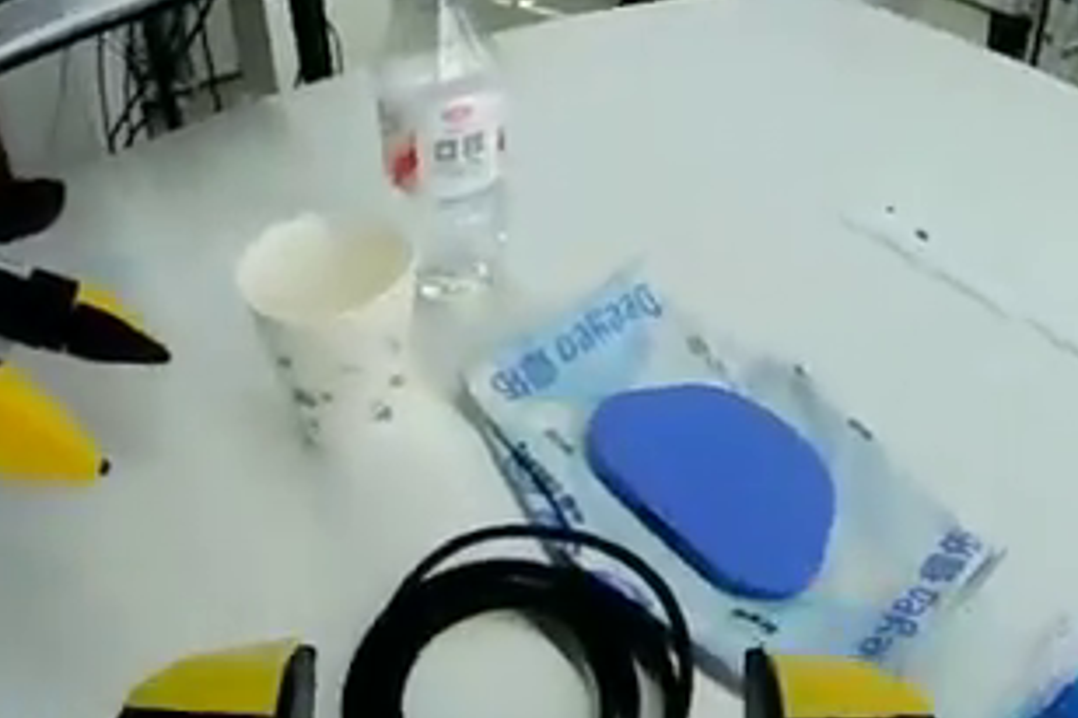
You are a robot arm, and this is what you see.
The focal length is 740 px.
[request] If someone at the camera is told to take the leftmost of the two, which do they pick, the blue tissue pack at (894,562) or the paper cup?
[reply] the paper cup
[request] In pixel coordinates where y counts downward from the top row, which of the blue tissue pack or the paper cup has the smaller y value?
[reply] the paper cup
[request] In a mirror-image copy of this photo, is the paper cup to the right or left of the blue tissue pack?
[reply] right
[request] If you pan a magnifier downward starting at the photo's top edge, which of the paper cup or the blue tissue pack does it pass over first?
[reply] the paper cup
